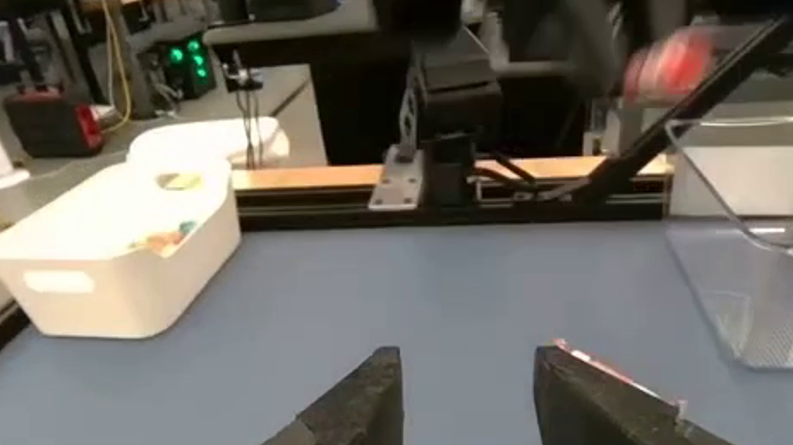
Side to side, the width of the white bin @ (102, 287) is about 19.9 cm.
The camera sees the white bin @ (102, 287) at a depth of 41.9 cm.
